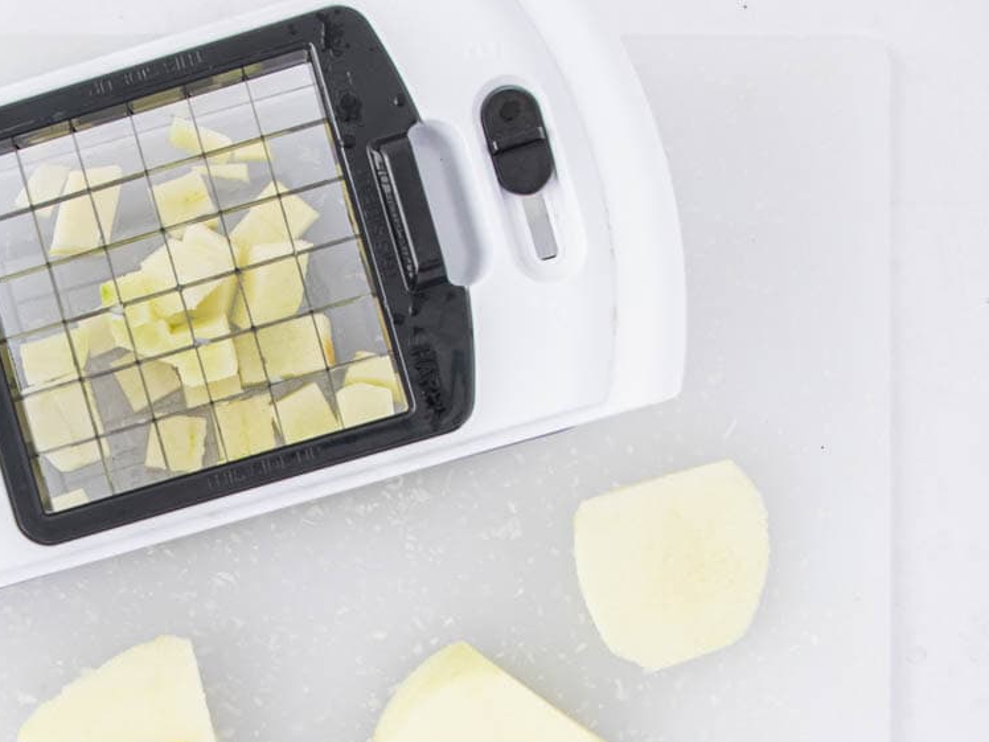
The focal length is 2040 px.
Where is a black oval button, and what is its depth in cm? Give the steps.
Location: (517, 140)
Edges: (504, 89), (532, 193)
Span in pixels = √((532 − 504)² + (193 − 89)²) = 108 px
Physical span ≈ 2.5 cm
Distance from the camera = focal length × physical span / span in pixels = 2040 × 2.5 / 108 = 47.2 cm
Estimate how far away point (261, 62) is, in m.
0.472
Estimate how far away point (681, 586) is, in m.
0.522
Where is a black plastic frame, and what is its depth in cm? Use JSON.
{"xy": [381, 236], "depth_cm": 46.7}
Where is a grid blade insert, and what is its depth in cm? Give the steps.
Location: (179, 281)
Edges: (20, 412), (337, 154)
Span in pixels = √((337 − 20)² + (412 − 154)²) = 409 px
Physical span ≈ 9.7 cm
Distance from the camera = focal length × physical span / span in pixels = 2040 × 9.7 / 409 = 48.4 cm
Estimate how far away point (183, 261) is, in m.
0.478
